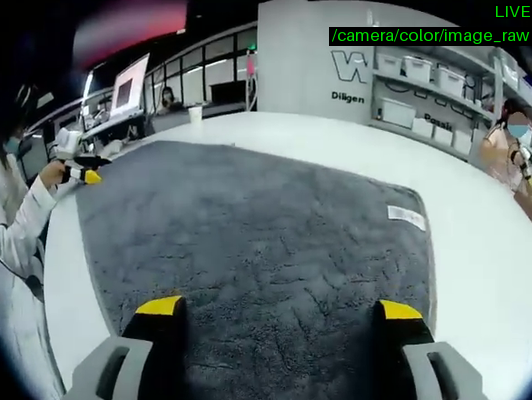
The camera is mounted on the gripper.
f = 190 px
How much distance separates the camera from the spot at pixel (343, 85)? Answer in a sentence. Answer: The spot at pixel (343, 85) sits 212.6 centimetres from the camera.
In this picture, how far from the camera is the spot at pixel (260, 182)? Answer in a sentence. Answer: From the lens, the spot at pixel (260, 182) is about 25.6 centimetres away.
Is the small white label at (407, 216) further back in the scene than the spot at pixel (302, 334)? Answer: yes
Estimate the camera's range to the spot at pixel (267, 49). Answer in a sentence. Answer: The spot at pixel (267, 49) appears at a camera distance of 227.7 centimetres.
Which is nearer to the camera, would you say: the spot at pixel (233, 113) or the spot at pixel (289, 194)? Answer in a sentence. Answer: Weighing the spot at pixel (233, 113) against the spot at pixel (289, 194) for camera distance, the nearer is the spot at pixel (289, 194).
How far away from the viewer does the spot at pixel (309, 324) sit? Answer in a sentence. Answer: Seen from the camera, the spot at pixel (309, 324) lies at a depth of 9.5 centimetres.
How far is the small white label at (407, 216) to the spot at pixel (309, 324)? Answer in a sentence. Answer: Between the small white label at (407, 216) and the spot at pixel (309, 324), the distance is 16.9 centimetres.
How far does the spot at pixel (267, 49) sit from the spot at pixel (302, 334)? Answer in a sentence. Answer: distance from the spot at pixel (302, 334) to the spot at pixel (267, 49) is roughly 324.0 centimetres
